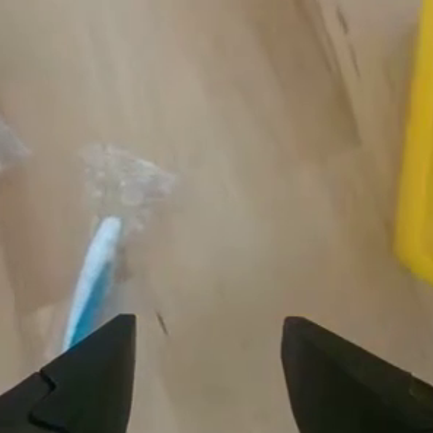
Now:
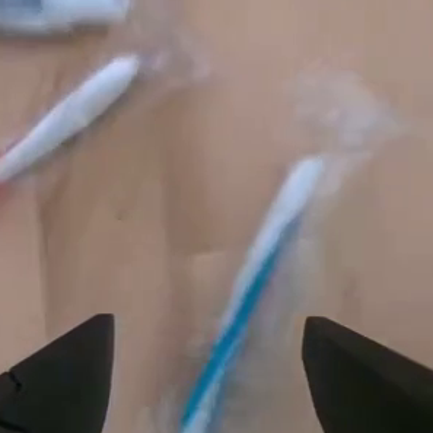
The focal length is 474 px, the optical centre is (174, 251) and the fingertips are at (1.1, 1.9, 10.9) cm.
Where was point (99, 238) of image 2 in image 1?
out of view
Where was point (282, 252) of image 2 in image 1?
[99, 297]
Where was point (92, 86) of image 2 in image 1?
out of view
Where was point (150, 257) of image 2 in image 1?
[3, 316]
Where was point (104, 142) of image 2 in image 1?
out of view
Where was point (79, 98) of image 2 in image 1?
out of view
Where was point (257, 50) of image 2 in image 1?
[60, 131]
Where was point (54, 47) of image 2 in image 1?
out of view
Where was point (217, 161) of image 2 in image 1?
[41, 228]
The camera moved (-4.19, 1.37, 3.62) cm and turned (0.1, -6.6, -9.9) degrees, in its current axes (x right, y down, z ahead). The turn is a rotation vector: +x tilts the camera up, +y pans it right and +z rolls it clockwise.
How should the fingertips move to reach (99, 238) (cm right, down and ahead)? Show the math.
In image 1: out of view, so can't triangulate
Depth by eye: about 15.9 cm
Right of the camera = (x - centre x) * depth / focal length = (99 - 174) * 15.9 / 474 = -2.5 cm
Down from the camera = (y - centre y) * depth / focal length = (238 - 251) * 15.9 / 474 = -0.4 cm
Offset = (right, down, depth) - fingertips = (-2.5, -0.4, 15.9) - (1.1, 1.9, 10.9) = (-3.6, -2.3, 5.0) cm
If I closed now, would that point be between the fingertips? no
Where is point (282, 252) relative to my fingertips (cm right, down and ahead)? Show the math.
In image 1: (99, 297)
Lens distortion: small
Without the rotation = (99, 297) rotated by (-0.1, 6.6, 9.9) degrees = (147, 289)
Parallax in x = 147 - 282 = -135 px
Pixels from centre = 147 - 174 = -27 px
Depth = (focal length * move right - pixels from centre * move ahead) / parallax = (474 * (-4.19) - (-27) * 3.62) / (-135) = (-1986.06 - (-97.74)) / (-135) = -1888.32 / (-135) = 14.0 cm
Right of the camera = (x - centre x) * depth / focal length = (282 - 174) * 14.0 / 474 = 3.2 cm
Down from the camera = (y - centre y) * depth / focal length = (252 - 251) * 14.0 / 474 = 0.0 cm
Offset = (right, down, depth) - fingertips = (3.2, 0.0, 14.0) - (1.1, 1.9, 10.9) = (2.1, -1.9, 3.1) cm
If I closed now, would that point be between the fingertips? no
